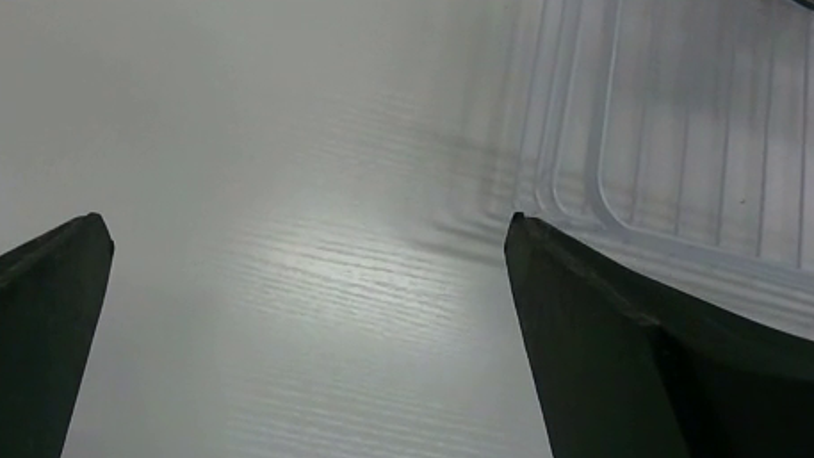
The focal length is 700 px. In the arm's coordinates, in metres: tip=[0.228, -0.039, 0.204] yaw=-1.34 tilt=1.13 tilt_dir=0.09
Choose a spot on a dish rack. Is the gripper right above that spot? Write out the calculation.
Dish rack: pixel (711, 125)
Spot straight below the gripper: (204, 282)
Gap right in the picture ≈ 0.319 m
Gap up in the picture ≈ 0.100 m
Picture right, in the arm's axes = (cos(yaw), sin(yaw)) = (cos(-1.34), sin(-1.34)) = (0.229, -0.973)
Picture up, in the arm's axes = (-sin(yaw), cos(yaw)) = (0.973, 0.229)
Move = gap right · picture right + gap up · picture up = 0.319 · (0.229, -0.973) + 0.100 · (0.973, 0.229) = (0.170, -0.287) m
Target = tip + move = (0.228, -0.039) + (0.170, -0.287) = (0.398, -0.326) m
Distance to move = √(0.170² + (-0.287)²) = 0.334 m
Lined up (within 0.02 m)? 0.334 ≥ 0.02, so no
